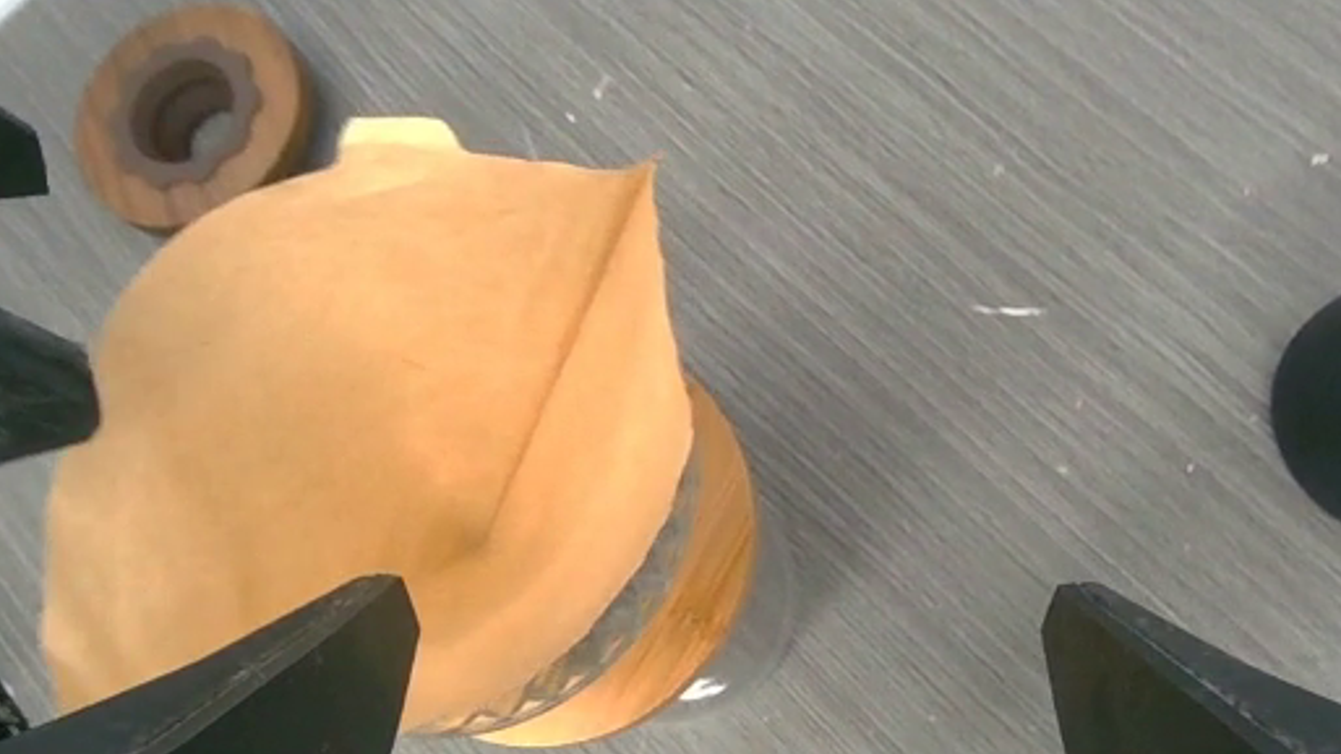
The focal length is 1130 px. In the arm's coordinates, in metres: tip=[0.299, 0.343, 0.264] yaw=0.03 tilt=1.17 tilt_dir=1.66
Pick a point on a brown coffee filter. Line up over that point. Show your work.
Brown coffee filter: at (392, 384)
Where the gripper would land: (840, 727)
Offset right in the image: about -0.051 m
Offset up in the image: about 0.036 m
Image right, in the arm's axes = (cos(yaw), sin(yaw)) = (cos(0.03), sin(0.03)) = (1.000, 0.030)
Image up, in the arm's axes = (-sin(yaw), cos(yaw)) = (-0.030, 1.000)
Move = offset right * image right + offset up * image up = -0.051 * (1.000, 0.030) + 0.036 * (-0.030, 1.000) = (-0.052, 0.034) m
Goal = tip + move = (0.299, 0.343) + (-0.052, 0.034) = (0.247, 0.377) m
Length of the move = sqrt((-0.052)^2 + 0.034^2) = 0.062 m
Lined up before the move (within 0.02 m)? 0.062 >= 0.02, so no
